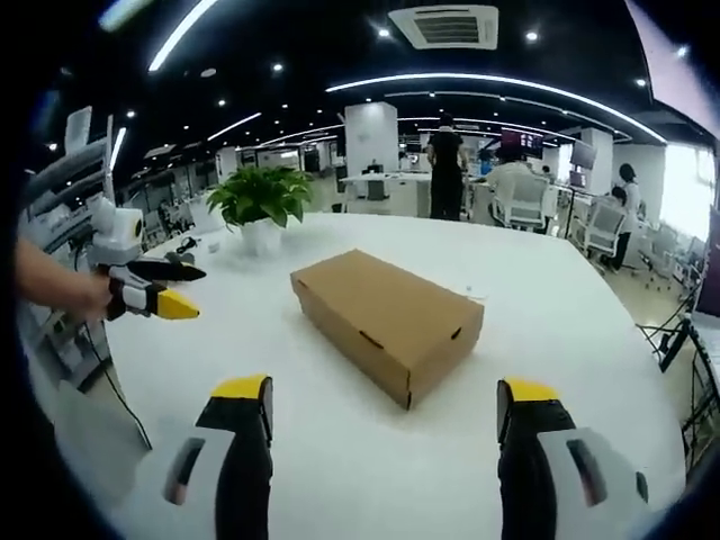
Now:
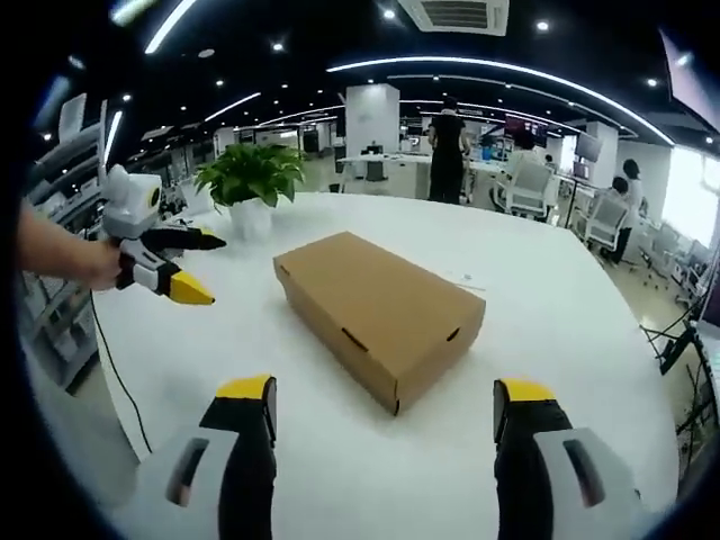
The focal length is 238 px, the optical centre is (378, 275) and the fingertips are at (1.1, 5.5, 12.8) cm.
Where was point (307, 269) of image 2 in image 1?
[324, 283]
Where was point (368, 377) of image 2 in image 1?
[382, 376]
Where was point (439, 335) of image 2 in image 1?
[443, 334]
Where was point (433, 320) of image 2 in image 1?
[437, 322]
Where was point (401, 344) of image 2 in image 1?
[412, 342]
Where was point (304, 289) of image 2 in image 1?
[324, 300]
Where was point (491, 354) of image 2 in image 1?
[493, 356]
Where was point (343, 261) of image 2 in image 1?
[356, 275]
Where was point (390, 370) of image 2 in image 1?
[404, 363]
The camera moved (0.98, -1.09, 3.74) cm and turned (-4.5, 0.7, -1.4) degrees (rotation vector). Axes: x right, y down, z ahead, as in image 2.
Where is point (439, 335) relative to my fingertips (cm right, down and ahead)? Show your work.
Same point in image 1: (443, 334)
Lens distortion: small
Corrected for the turn = (443, 334) rotated by (4.5, -0.7, 1.4) degrees = (438, 316)
Shift in y = 316 - 335 = -19 px
Pixels from centre = 316 - 275 = 41 px
Depth = (focal length * move down - pixels from centre * move ahead) / shift = (238 * (-1.09) - 41 * 3.74) / (-19) = (-259.42 - 153.34) / (-19) = -412.76 / (-19) = 21.7 cm
Right of the camera: about 5.8 cm
Down from the camera: about 5.8 cm
Offset = (right, down, depth) - fingertips = (5.8, 5.8, 21.7) - (1.1, 5.5, 12.8) = (4.7, 0.3, 8.9) cm
Between the fingers? no
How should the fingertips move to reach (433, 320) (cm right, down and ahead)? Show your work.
Same point in image 1: (437, 322)
Lens distortion: small
Corrected for the turn = (437, 322) rotated by (4.5, -0.7, 1.4) degrees = (432, 304)
Shift in y = 304 - 320 = -16 px
Pixels from centre = 304 - 275 = 29 px
Depth = (focal length * move down - pixels from centre * move ahead) / shift = (238 * (-1.09) - 29 * 3.74) / (-16) = (-259.42 - 108.46) / (-16) = -367.88 / (-16) = 23.0 cm
Right of the camera: about 5.5 cm
Down from the camera: about 4.4 cm
Offset = (right, down, depth) - fingertips = (5.5, 4.4, 23.0) - (1.1, 5.5, 12.8) = (4.4, -1.1, 10.2) cm
Between the fingers? no
